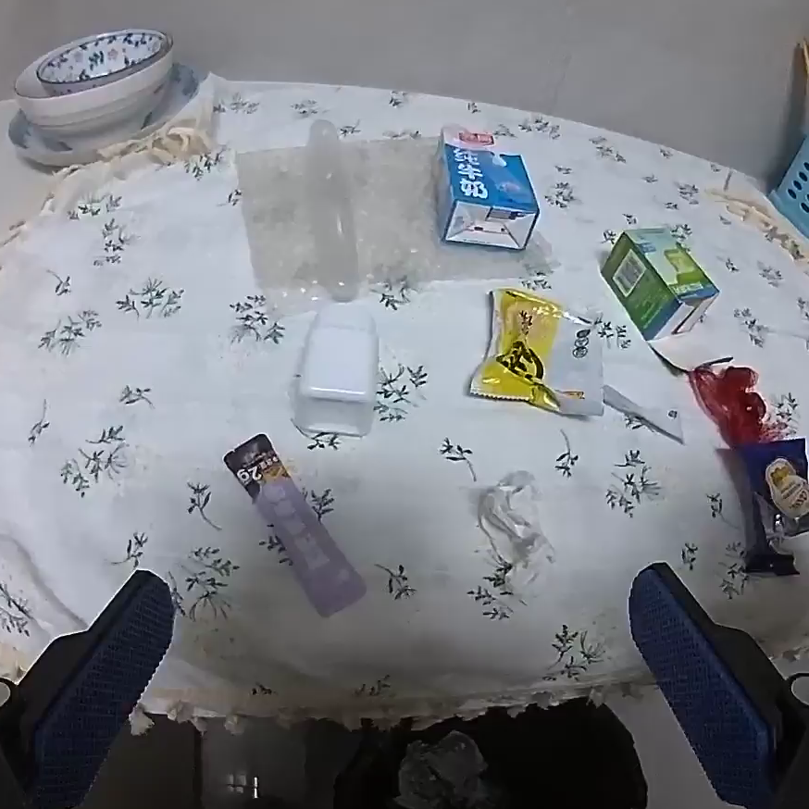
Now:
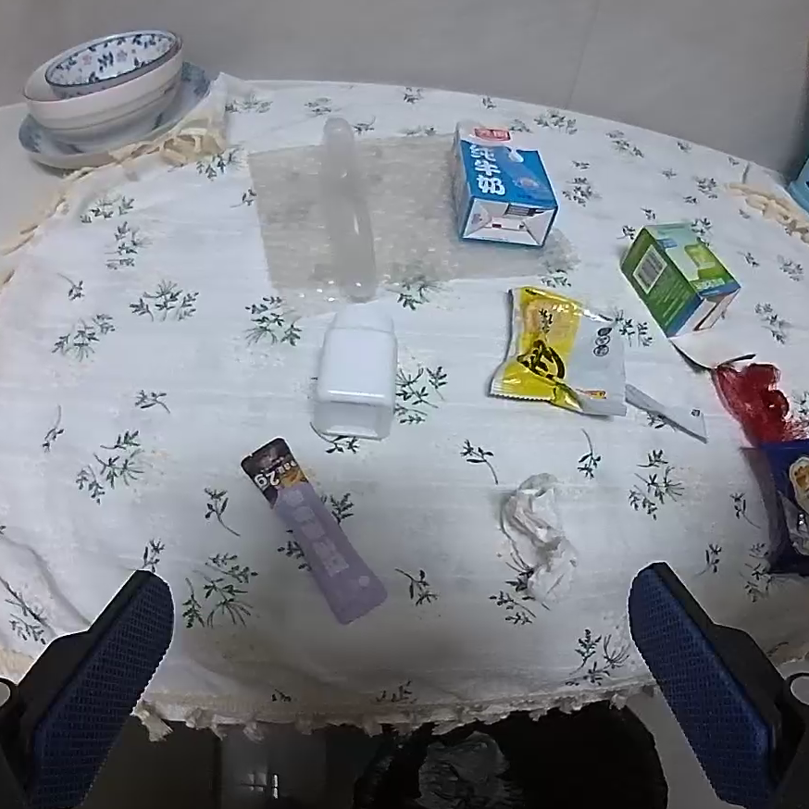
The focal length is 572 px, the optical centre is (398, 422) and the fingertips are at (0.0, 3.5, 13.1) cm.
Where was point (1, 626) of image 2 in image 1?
out of view
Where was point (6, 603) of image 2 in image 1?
out of view
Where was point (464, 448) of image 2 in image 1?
[443, 446]
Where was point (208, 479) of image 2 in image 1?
[191, 474]
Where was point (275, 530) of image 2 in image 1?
[256, 524]
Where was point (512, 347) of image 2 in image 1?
[492, 348]
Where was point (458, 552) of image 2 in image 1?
[437, 547]
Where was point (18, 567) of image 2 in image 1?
[2, 559]
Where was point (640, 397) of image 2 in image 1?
[618, 398]
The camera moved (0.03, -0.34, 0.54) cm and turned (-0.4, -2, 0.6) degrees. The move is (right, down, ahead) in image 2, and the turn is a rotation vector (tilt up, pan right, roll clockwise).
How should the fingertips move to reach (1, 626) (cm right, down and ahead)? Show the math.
Same point in image 1: out of view, so can't triangulate
Depth ≈ 22.9 cm
Right of the camera ≈ -20.5 cm
Down from the camera ≈ 10.5 cm
From the fingertips = (right, down, depth) - fingertips = (-20.5, 10.5, 22.9) - (0.0, 3.5, 13.1) = (-20.5, 7.0, 9.8) cm
Between the fingers? no
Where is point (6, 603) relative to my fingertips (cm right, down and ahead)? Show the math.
Same point in image 1: out of view, so can't triangulate
Depth ≈ 23.3 cm
Right of the camera ≈ -20.3 cm
Down from the camera ≈ 9.4 cm
From the fingertips = (right, down, depth) - fingertips = (-20.3, 9.4, 23.3) - (0.0, 3.5, 13.1) = (-20.3, 5.9, 10.2) cm
Between the fingers? no
